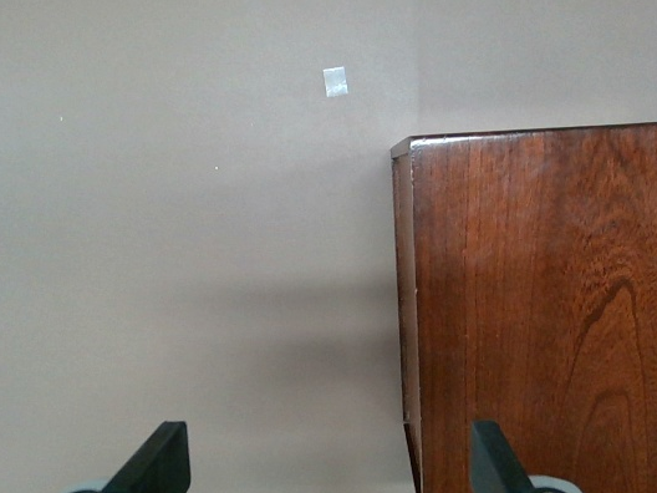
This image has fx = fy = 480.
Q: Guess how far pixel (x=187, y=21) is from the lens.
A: 21.1 inches
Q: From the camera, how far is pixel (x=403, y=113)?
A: 21.3 inches
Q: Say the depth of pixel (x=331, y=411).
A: 23.4 inches
